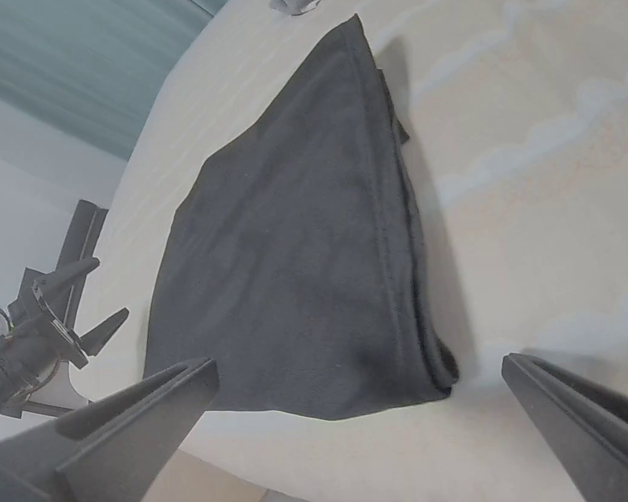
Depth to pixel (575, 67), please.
Looks like 9.4 cm.
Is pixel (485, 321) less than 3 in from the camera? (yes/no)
no
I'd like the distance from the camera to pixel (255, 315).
Close to 19.2 cm.
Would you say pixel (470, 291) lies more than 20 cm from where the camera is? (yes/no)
no
